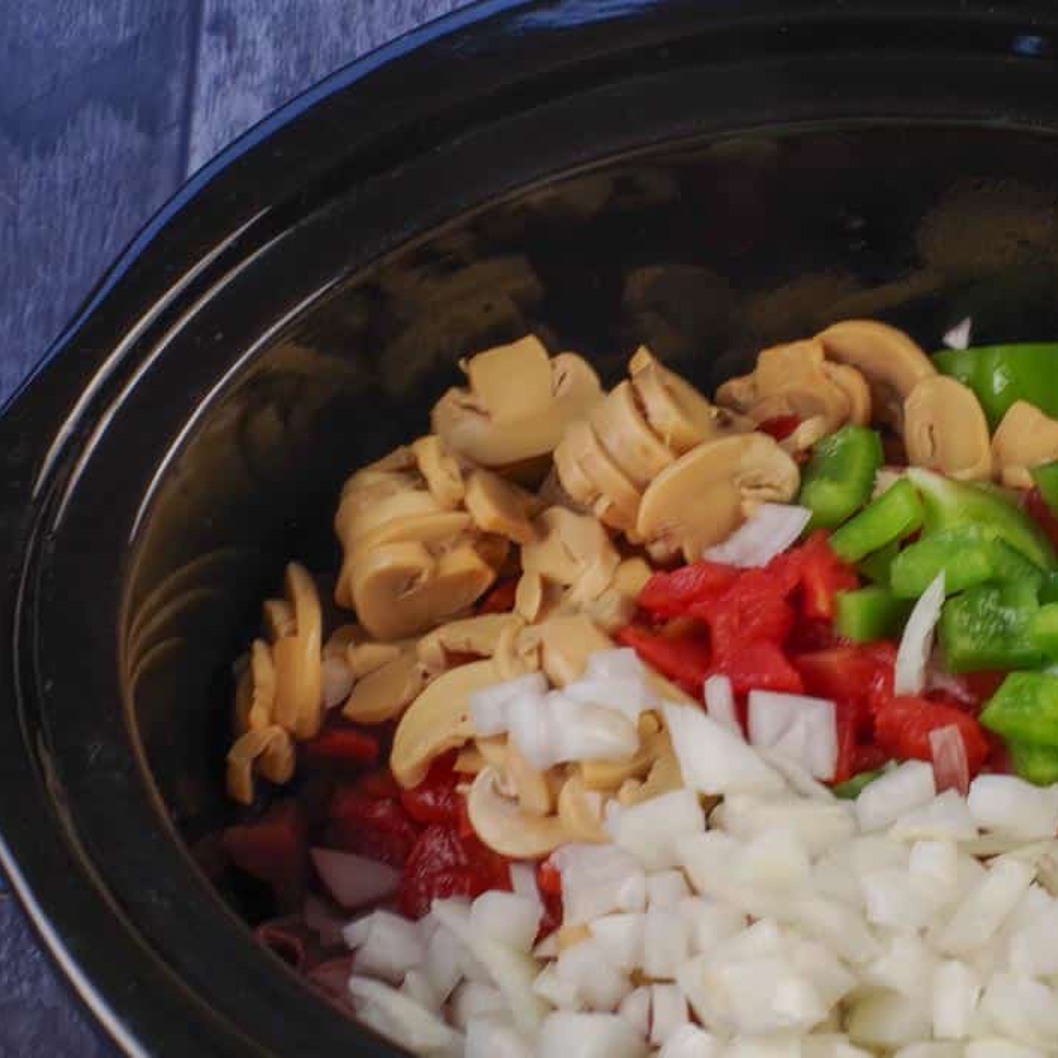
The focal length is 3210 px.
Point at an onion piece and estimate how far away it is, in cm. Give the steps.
Location: (918, 639)
Edges: (900, 696), (938, 574)
Size in the image = √((938 − 900)² + (696 − 574)²) = 128 px
Physical size ≈ 2.4 cm
Distance = focal length × physical size ÷ size in the image = 3210 × 2.4 ÷ 128 = 60.2 cm
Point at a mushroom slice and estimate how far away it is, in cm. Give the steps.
Location: (299, 660)
Edges: (298, 738), (304, 568)
Size in the image = √((304 − 298)² + (738 − 568)²) = 170 px
Physical size ≈ 3.3 cm
Distance = focal length × physical size ÷ size in the image = 3210 × 3.3 ÷ 170 = 62.3 cm
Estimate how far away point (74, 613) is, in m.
0.556
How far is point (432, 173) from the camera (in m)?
0.621
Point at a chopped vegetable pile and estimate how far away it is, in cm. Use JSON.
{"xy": [846, 753], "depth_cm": 61.0}
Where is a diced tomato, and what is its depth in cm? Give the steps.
Location: (686, 589)
Edges: (639, 604), (738, 571)
Size in the image = √((738 − 639)² + (604 − 571)²) = 104 px
Physical size ≈ 2.1 cm
Distance = focal length × physical size ÷ size in the image = 3210 × 2.1 ÷ 104 = 64.8 cm
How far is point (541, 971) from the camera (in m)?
0.587
